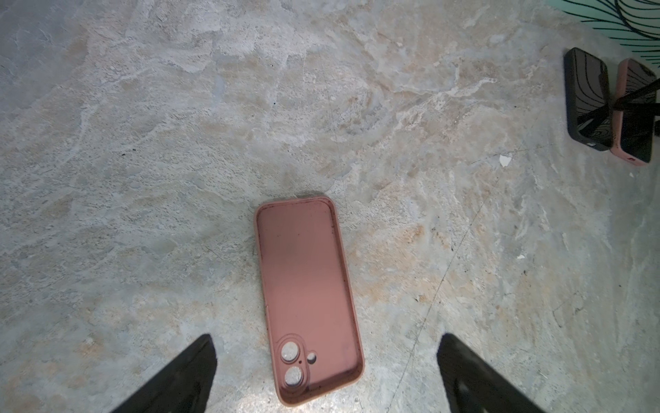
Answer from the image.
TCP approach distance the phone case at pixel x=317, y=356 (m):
0.06
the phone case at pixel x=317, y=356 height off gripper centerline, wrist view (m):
down: 0.10
